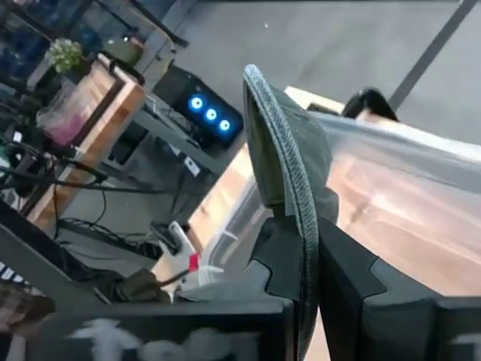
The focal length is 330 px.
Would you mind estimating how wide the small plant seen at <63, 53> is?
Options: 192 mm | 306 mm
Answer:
192 mm
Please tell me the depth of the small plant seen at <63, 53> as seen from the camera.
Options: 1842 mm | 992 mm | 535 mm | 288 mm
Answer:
1842 mm
